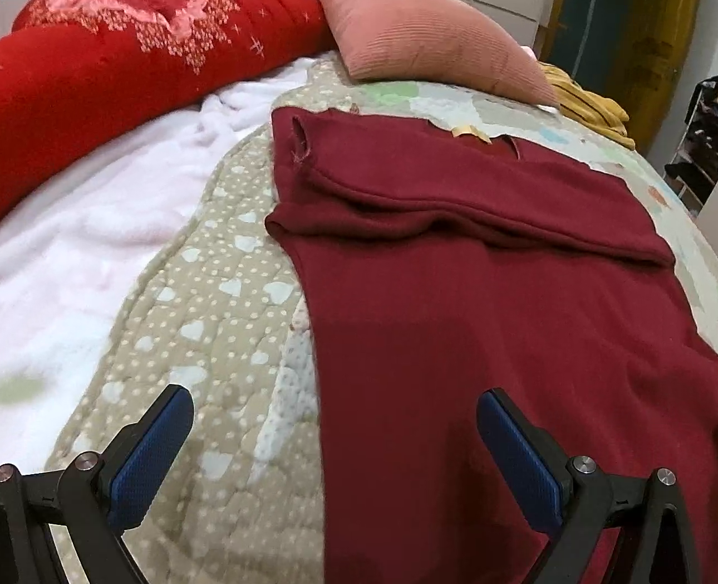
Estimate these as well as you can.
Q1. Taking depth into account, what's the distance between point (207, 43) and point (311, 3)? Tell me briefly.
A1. The real-world distance between point (207, 43) and point (311, 3) is approximately 332 mm.

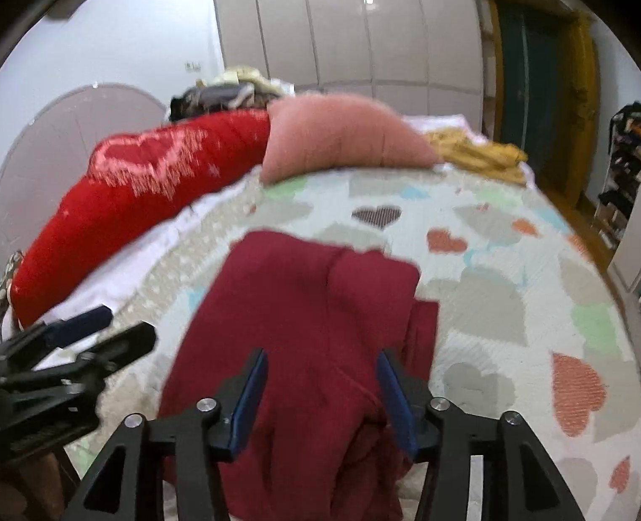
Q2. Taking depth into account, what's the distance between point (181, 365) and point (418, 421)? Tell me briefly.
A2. The real-world distance between point (181, 365) and point (418, 421) is approximately 187 mm.

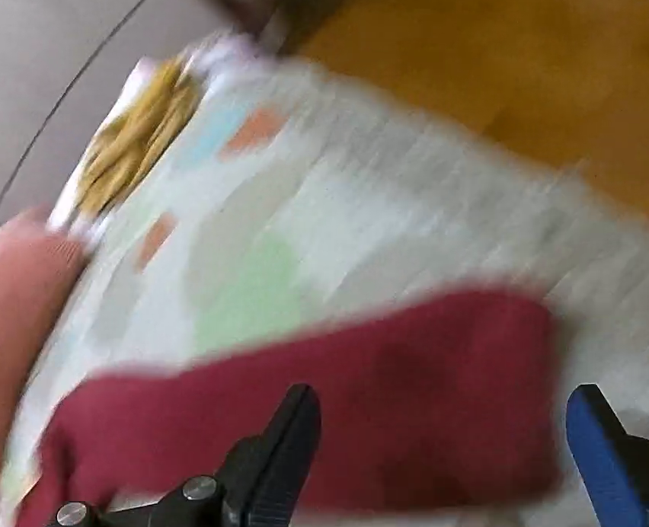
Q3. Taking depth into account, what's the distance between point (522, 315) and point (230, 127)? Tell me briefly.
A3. The real-world distance between point (522, 315) and point (230, 127) is approximately 393 mm.

